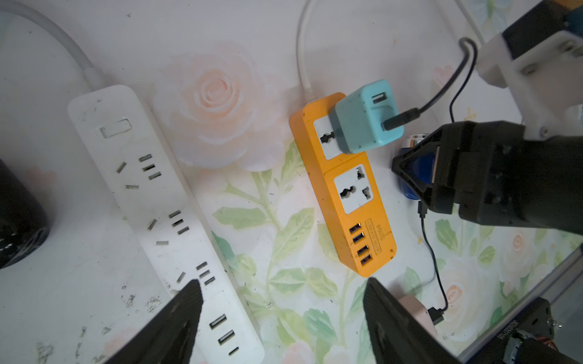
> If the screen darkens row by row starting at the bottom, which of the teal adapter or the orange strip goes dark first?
The orange strip.
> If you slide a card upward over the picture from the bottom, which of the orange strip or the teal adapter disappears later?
The teal adapter.
